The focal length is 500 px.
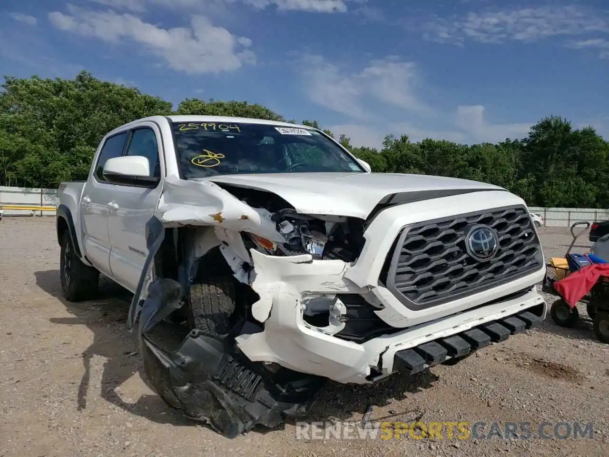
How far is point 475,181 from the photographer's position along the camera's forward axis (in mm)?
3410

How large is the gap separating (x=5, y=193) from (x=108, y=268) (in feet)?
88.2

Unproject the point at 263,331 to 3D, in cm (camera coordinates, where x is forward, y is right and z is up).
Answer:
(251, -21, -52)

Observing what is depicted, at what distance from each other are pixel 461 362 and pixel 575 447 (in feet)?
4.16

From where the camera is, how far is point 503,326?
2879 mm

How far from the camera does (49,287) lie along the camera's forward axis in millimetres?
6824

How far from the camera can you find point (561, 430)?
9.65 ft

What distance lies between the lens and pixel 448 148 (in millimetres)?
42875

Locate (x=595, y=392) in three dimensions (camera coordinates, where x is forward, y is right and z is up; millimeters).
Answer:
(3482, 2034, -1143)

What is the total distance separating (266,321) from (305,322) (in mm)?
194

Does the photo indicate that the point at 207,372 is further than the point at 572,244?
No

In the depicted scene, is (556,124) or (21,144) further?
(556,124)

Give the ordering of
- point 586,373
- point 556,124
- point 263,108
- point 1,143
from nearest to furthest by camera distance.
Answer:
point 586,373
point 1,143
point 263,108
point 556,124

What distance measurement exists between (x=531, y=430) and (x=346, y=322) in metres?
1.41

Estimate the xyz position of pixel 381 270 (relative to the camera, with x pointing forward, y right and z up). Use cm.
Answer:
(239, 37, -20)

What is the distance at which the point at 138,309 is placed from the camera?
8.86 ft

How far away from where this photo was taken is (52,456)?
2.59m

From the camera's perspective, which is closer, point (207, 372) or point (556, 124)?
point (207, 372)

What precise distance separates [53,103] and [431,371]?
101 feet

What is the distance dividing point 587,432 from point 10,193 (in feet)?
99.4

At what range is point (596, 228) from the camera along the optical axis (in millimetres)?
6188

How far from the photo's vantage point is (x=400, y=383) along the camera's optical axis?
3557mm

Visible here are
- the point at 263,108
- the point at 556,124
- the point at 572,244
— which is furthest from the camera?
the point at 556,124
